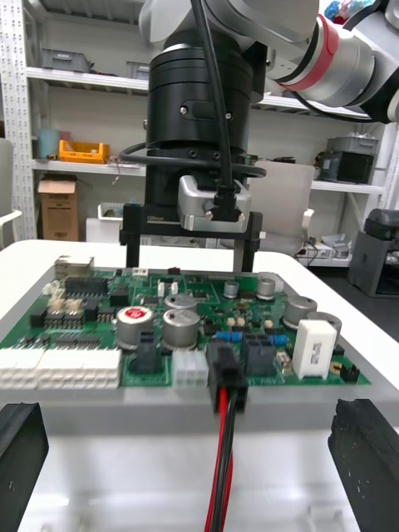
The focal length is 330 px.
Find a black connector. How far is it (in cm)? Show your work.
Location: (224, 364)
Endpoints: (209, 378), (243, 375)
Apparent size = √((243 - 209)² + (378 - 375)²) = 34 px
Real size ≈ 1.5 cm
Distance = focal length × real size / apparent size = 330 × 1.5 / 34 = 14.6 cm
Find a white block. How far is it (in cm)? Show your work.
Location: (313, 350)
Endpoints: (309, 376), (318, 321)
Apparent size = √((318 - 309)² + (376 - 321)²) = 56 px
Real size ≈ 2.6 cm
Distance = focal length × real size / apparent size = 330 × 2.6 / 56 = 15.3 cm
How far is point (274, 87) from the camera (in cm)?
261.6
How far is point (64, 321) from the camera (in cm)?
18.4
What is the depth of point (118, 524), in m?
0.136
